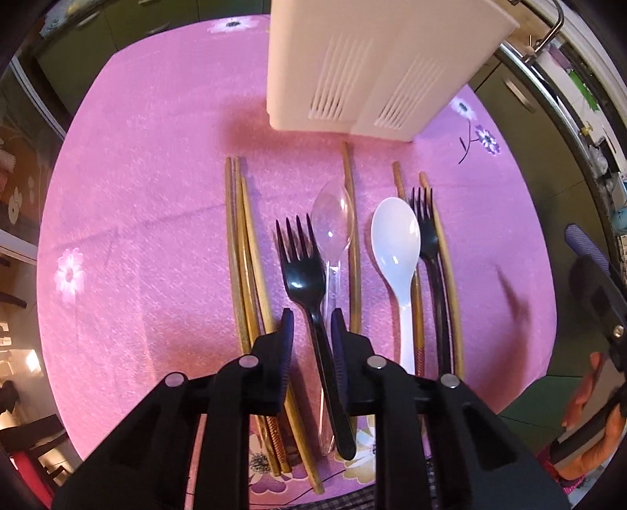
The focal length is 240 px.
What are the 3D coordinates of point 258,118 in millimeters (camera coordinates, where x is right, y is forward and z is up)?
(-44, 172, 115)

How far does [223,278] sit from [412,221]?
0.428ft

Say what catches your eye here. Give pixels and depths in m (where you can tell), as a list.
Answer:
- white spoon [395,239]: 0.155 m
- clear spoon [333,223]
- black fork [298,270]: 0.149 m
- pink tablecloth [156,157]: 0.151 m
- upright white utensil holder [372,66]: 0.108 m

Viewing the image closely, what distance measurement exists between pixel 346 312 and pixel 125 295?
151 millimetres

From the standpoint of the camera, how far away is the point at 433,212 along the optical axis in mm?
176

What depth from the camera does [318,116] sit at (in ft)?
0.515

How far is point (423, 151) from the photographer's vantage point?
195 mm

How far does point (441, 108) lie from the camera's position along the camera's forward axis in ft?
0.456

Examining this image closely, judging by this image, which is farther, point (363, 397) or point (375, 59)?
point (375, 59)

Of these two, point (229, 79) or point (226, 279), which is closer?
point (226, 279)

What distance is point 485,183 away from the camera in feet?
0.677

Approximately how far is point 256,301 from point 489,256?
20.9 centimetres

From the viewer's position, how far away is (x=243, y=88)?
0.587ft

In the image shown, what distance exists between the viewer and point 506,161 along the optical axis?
0.230 metres

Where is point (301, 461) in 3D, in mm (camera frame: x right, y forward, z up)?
(-6, 122, -140)

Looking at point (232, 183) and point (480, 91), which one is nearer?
point (232, 183)

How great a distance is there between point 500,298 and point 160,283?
0.931ft

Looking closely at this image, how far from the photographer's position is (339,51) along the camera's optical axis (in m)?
0.098
